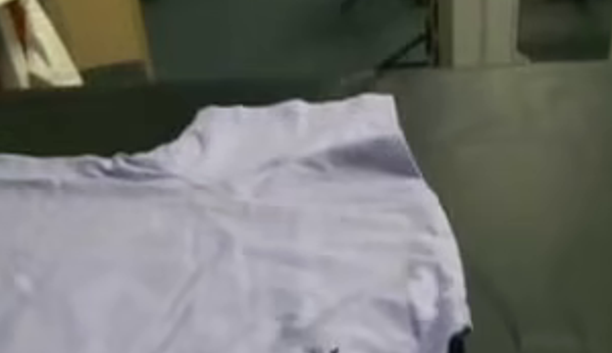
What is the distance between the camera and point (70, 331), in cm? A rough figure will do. 32 centimeters
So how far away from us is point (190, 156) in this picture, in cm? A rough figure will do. 46 centimeters
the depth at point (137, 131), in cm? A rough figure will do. 52 centimeters
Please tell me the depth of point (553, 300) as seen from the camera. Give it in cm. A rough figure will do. 31 centimeters
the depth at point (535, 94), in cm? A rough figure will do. 50 centimeters
